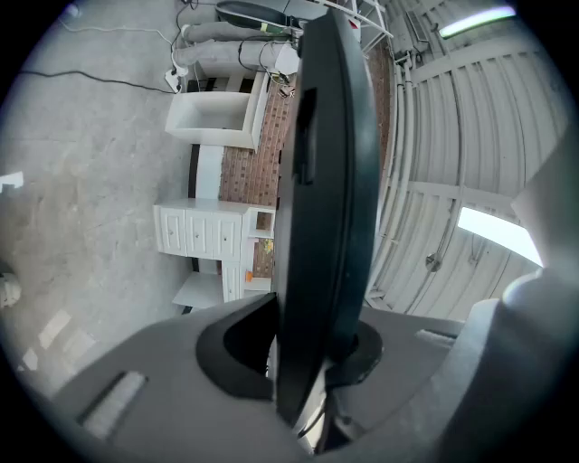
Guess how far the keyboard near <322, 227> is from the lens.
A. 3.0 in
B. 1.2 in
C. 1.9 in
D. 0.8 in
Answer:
C.
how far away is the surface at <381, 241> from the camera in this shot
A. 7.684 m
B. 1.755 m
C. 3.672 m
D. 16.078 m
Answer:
B.
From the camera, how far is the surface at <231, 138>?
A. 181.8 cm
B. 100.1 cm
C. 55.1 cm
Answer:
B.
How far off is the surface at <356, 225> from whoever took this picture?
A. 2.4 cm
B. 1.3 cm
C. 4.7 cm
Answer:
C.
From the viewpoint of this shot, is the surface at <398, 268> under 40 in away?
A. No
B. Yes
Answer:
A.
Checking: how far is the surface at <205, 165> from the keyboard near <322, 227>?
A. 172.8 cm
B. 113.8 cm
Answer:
A.
